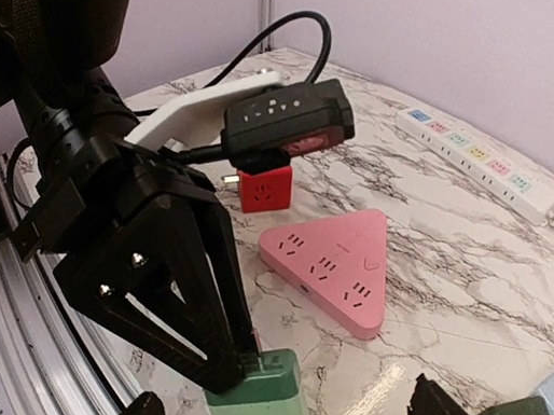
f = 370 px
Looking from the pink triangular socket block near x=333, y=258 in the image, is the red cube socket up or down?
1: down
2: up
2: up

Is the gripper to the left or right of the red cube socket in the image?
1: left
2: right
2: right

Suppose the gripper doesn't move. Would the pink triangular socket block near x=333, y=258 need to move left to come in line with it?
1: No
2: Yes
2: Yes

